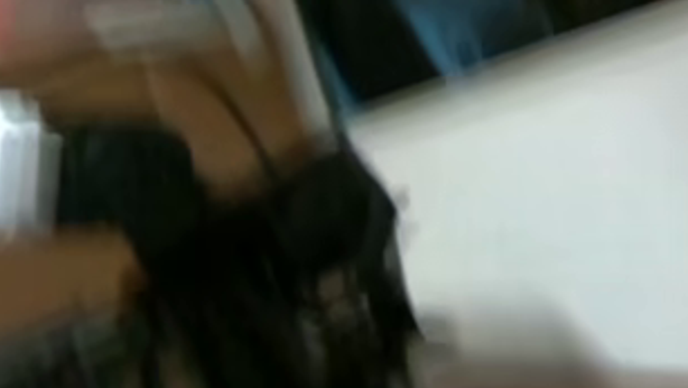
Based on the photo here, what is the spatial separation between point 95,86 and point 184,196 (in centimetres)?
77.9

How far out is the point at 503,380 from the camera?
965mm

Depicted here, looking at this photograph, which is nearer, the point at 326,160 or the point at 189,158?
the point at 189,158

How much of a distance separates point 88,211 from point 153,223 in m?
0.027

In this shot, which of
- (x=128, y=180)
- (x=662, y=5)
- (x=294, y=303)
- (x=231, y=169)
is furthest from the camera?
(x=231, y=169)

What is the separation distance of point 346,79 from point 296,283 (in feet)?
2.627

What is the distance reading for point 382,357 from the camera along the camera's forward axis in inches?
15.72

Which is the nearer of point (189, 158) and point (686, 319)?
point (189, 158)

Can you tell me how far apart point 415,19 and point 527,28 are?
196mm

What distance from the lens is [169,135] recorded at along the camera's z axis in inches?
13.42

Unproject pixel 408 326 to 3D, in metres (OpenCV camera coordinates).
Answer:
(0.038, 0.075, 0.423)

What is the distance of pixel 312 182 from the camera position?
0.375 m

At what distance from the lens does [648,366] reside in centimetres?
77.6

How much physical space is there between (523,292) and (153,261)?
2.107 feet

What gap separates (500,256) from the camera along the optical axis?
2.990ft

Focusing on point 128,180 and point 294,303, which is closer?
point 128,180

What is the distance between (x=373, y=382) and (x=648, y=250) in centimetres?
45.7

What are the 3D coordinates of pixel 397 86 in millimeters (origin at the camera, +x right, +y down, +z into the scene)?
(79, -156, 1042)

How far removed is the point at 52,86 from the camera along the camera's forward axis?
1.031 meters

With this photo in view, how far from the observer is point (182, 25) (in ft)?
3.634

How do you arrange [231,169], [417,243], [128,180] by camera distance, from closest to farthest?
1. [128,180]
2. [417,243]
3. [231,169]

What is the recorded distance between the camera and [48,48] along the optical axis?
3.376 feet

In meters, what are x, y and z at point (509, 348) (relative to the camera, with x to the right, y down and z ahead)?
(0.216, 0.199, 0.945)
